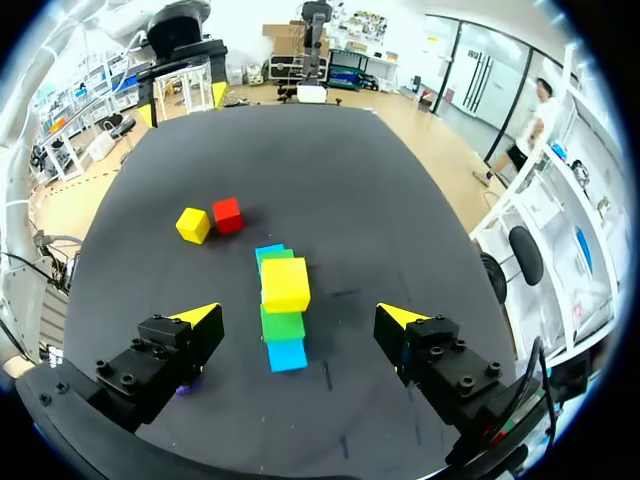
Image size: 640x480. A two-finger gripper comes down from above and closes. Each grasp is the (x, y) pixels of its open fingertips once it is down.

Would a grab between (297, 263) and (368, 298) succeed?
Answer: No

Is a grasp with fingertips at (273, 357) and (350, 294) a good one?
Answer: No

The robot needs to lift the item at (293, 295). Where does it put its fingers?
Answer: [[251, 307], [320, 305]]

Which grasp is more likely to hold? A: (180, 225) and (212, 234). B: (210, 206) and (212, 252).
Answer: A

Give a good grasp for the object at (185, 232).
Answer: [[183, 253], [205, 208]]

